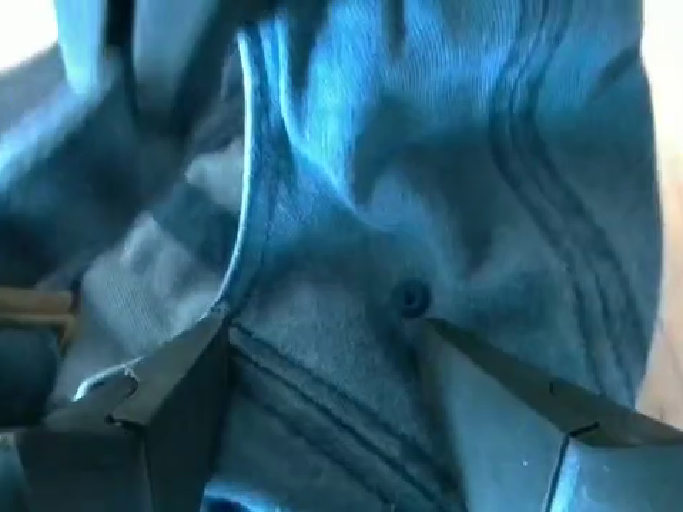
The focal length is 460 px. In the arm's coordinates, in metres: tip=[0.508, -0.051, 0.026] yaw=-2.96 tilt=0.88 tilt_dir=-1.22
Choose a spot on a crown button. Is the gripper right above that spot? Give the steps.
Crown button: at (409, 300)
Spot straight below the gripper: (333, 341)
Offset right in the picture ≈ 0.019 m
Offset up in the picture ≈ 0.008 m
Picture right, in the arm's axes = (cos(yaw), sin(yaw)) = (cos(-2.96), sin(-2.96)) = (-0.984, -0.181)
Picture up, in the arm's axes = (-sin(yaw), cos(yaw)) = (0.181, -0.984)
Move = offset right × picture right + offset up × picture up = 0.019 × (-0.984, -0.181) + 0.008 × (0.181, -0.984) = (-0.017, -0.011) m
Goal = tip + move = (0.508, -0.051) + (-0.017, -0.011) = (0.491, -0.062) m
Length of the move = √((-0.017)² + (-0.011)²) = 0.02025 m
Lined up (within 0.02 m)? 0.02025 ≥ 0.02, so no
